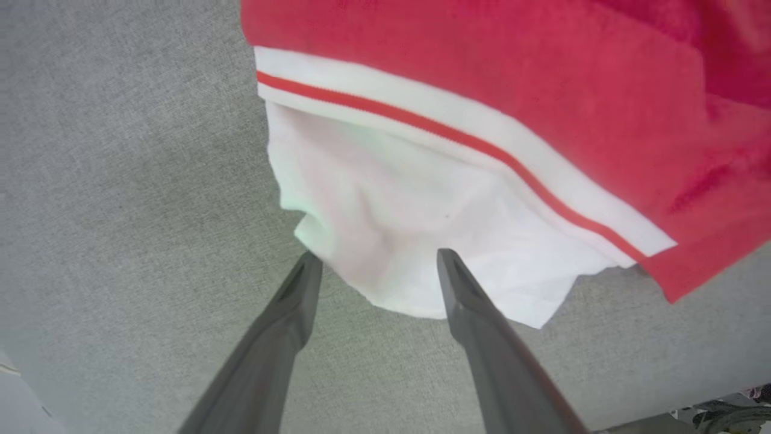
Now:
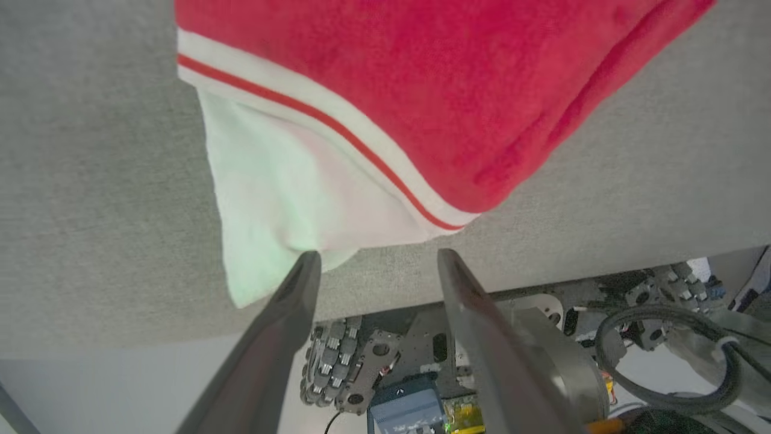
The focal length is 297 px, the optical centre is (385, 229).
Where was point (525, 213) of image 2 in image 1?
[594, 396]
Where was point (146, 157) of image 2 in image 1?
[295, 401]
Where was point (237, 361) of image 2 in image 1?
on the gripper
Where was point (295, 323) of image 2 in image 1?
on the gripper
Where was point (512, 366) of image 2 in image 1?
on the gripper
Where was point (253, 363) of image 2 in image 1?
on the gripper
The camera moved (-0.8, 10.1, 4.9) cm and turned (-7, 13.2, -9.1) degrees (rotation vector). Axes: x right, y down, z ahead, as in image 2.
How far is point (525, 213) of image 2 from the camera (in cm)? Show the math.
Match in image 1: (594, 396)
Lens distortion: small
Corrected for the turn = (594, 396) rotated by (7, -13.2, 9.1) degrees = (476, 357)
Disparity in y = 357 - 213 = 144 px
Pixels from centre = 357 - 229 = 128 px
Depth = (focal length · move down - pixels from centre · move ahead) / disparity = (297 · 10.1 - 128 · 4.9) / 144 = (2999.7 - 627.2) / 144 = 2372.5 / 144 = 16.5 cm
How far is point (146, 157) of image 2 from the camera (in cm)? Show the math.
Match in image 1: (295, 401)
Lens distortion: small
Corrected for the turn = (295, 401) rotated by (7, -13.2, 9.1) degrees = (196, 349)
Disparity in y = 349 - 157 = 192 px
Pixels from centre = 349 - 229 = 120 px
Depth = (focal length · move down - pixels from centre · move ahead) / disparity = (297 · 10.1 - 120 · 4.9) / 192 = (2999.7 - 588) / 192 = 2411.7 / 192 = 12.6 cm
